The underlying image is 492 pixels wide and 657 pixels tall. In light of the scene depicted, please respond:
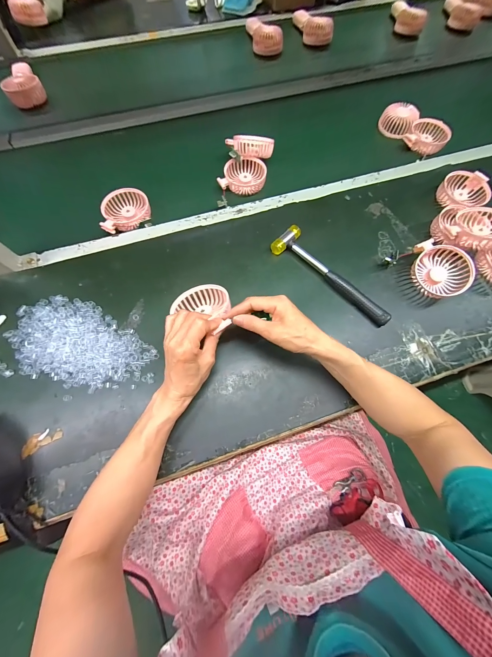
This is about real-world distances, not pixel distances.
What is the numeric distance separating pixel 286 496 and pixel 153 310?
0.408m

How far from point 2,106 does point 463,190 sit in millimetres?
1273

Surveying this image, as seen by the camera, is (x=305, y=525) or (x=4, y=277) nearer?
(x=305, y=525)

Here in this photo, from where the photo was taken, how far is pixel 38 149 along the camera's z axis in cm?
60.6

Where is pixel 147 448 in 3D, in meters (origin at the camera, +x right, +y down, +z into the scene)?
(-0.123, 0.149, 0.305)

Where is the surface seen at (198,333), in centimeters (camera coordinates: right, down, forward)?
(-5.8, 0.7, 29.8)

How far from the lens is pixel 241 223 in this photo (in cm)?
48.2

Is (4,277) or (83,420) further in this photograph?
(4,277)

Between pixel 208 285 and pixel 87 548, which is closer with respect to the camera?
pixel 87 548

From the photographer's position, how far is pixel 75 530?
0.876 feet

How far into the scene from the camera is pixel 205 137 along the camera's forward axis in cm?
70.8

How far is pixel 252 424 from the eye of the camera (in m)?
0.368

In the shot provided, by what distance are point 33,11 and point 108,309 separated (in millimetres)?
1040

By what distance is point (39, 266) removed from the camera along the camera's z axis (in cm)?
44.2

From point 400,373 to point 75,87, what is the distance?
1.145m

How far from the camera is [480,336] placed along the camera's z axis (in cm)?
41.9

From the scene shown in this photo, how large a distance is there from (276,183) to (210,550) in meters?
0.851

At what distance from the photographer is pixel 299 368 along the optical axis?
0.400 metres

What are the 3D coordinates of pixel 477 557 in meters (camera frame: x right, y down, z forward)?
(0.169, 0.167, 0.179)

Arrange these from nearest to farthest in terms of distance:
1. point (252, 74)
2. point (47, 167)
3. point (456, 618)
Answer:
point (456, 618), point (47, 167), point (252, 74)

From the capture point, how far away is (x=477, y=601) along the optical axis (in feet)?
0.546

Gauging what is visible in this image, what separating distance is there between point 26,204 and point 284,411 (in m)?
0.749

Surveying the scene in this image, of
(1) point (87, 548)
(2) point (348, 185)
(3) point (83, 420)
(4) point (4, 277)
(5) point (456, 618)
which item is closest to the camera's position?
(5) point (456, 618)
